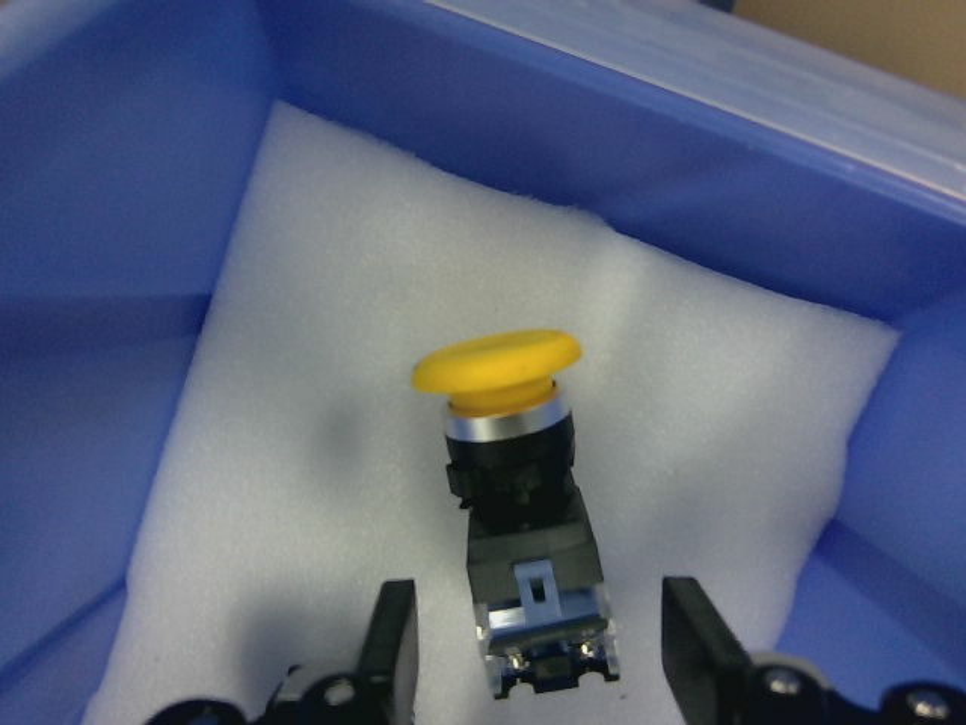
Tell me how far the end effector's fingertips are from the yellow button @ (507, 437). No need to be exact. 4 centimetres
